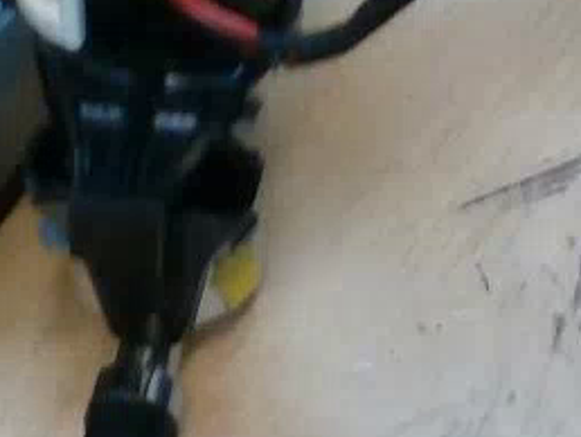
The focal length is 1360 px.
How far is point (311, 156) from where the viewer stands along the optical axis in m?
0.467

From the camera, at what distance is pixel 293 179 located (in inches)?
18.15

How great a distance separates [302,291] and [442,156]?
0.073 metres

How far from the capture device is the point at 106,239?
33.9cm

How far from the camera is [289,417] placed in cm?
40.0

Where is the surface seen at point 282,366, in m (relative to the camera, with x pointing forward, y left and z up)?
(0.412, 0.002, -0.045)

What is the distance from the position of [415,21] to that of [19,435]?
0.705 ft

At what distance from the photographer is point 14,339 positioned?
423mm

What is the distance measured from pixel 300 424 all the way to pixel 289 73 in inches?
5.83

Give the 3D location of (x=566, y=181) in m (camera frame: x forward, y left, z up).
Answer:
(0.454, -0.090, 0.012)

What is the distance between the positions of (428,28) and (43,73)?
20.4 cm

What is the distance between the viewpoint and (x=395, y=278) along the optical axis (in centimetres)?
43.2

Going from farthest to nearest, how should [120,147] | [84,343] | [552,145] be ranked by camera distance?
[552,145], [84,343], [120,147]

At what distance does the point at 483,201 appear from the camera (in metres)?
0.450

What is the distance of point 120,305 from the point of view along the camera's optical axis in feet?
1.196

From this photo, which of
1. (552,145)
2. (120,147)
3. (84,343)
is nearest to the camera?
(120,147)

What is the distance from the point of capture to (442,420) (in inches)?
15.62

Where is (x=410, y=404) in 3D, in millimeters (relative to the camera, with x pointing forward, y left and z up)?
(401, -35, -55)

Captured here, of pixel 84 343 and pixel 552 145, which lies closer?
pixel 84 343

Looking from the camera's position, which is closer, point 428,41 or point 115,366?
point 115,366

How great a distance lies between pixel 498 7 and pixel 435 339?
5.93 inches

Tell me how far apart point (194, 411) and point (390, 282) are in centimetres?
7.6

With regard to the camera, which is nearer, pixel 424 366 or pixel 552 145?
pixel 424 366
